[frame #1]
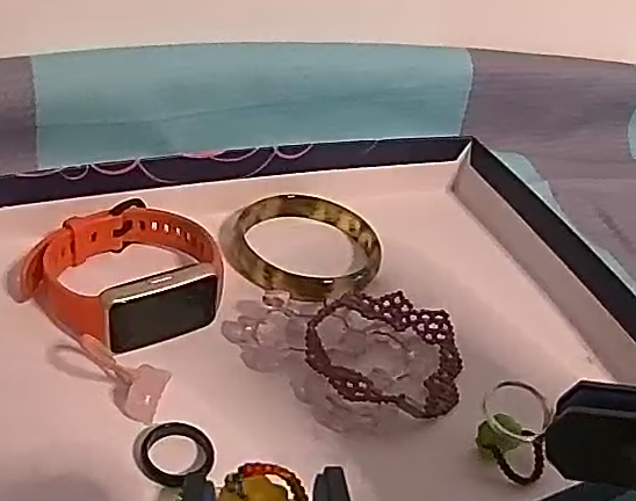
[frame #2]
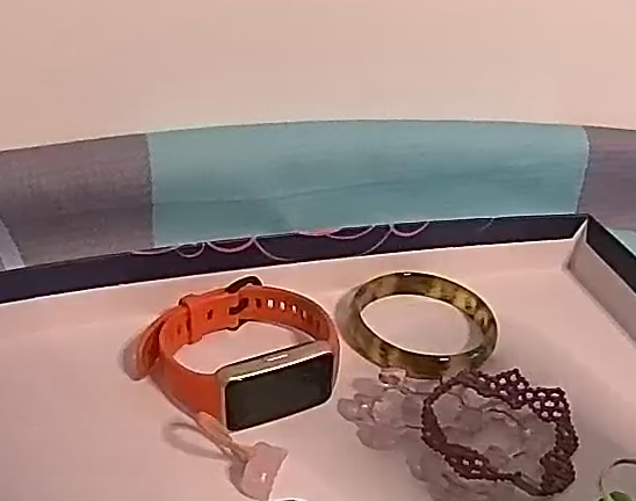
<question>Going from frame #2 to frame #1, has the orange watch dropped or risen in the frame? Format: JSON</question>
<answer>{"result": "risen"}</answer>
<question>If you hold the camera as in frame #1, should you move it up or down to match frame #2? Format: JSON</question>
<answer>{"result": "up"}</answer>
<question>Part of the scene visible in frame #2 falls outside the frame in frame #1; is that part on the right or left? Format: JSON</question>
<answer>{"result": "left"}</answer>
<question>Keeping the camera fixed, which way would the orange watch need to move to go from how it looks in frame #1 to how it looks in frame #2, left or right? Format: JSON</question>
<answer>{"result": "right"}</answer>
